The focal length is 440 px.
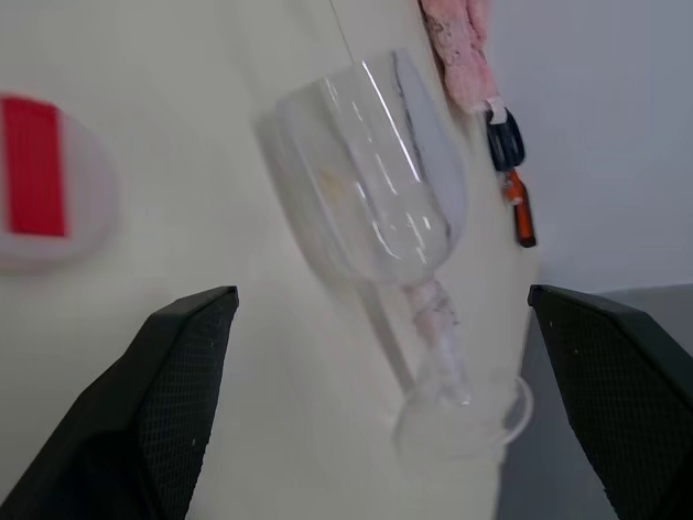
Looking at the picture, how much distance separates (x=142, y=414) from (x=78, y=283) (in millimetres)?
56

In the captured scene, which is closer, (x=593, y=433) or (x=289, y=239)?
(x=593, y=433)

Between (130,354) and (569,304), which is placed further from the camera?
(569,304)

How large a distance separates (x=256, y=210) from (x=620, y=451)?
0.135 metres

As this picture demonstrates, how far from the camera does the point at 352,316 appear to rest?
0.687 feet

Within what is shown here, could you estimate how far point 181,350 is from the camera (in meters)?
0.069

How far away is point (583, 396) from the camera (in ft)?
0.265

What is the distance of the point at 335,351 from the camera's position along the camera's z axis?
0.631 ft

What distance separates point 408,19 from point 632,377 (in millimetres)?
410

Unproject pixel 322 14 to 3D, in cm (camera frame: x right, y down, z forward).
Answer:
(-1.4, -14.1, 24.6)

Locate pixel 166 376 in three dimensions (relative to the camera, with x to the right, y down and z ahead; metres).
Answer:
(-0.027, 0.017, 0.064)

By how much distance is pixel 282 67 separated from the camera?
199 millimetres

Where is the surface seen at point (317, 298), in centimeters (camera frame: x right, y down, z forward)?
(-1.2, 1.6, 18.8)

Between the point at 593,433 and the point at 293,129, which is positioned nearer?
the point at 593,433

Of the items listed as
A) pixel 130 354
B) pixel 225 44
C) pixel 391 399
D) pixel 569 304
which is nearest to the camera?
pixel 130 354

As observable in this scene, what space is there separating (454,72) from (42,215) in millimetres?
411

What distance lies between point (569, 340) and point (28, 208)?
0.369ft

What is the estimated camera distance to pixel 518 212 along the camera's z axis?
0.630 m

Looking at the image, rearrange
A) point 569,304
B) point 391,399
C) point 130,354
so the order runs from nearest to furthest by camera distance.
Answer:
point 130,354 < point 569,304 < point 391,399

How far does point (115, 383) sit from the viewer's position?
0.197 feet

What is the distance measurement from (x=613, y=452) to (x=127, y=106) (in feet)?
0.466

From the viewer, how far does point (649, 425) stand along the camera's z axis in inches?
2.53

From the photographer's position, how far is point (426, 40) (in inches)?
17.08
